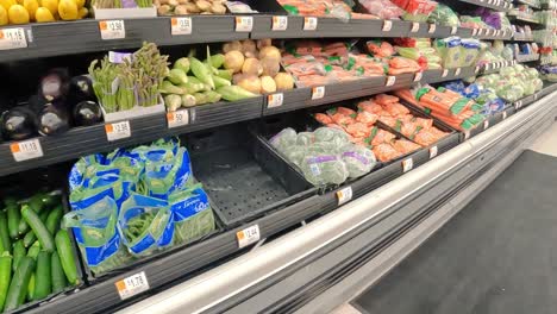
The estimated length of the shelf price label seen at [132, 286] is 76 mm.
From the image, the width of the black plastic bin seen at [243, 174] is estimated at 326 mm.
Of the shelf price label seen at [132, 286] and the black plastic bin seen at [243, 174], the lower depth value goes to the shelf price label.
